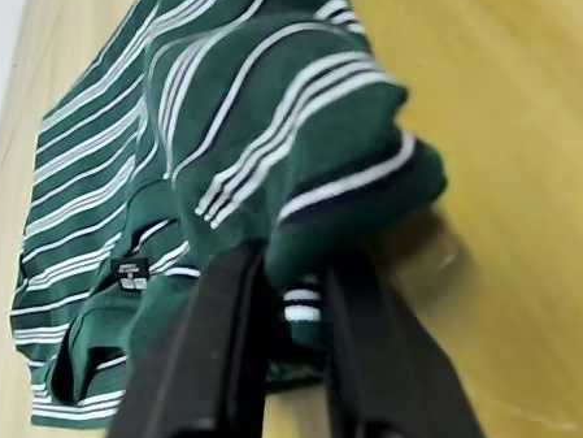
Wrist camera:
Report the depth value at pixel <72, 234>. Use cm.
23.5
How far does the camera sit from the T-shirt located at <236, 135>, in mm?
100
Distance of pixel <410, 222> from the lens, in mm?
92
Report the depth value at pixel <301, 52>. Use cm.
9.6
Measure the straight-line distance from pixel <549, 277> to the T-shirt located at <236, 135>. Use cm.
7.4
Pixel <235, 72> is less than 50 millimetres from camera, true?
No.
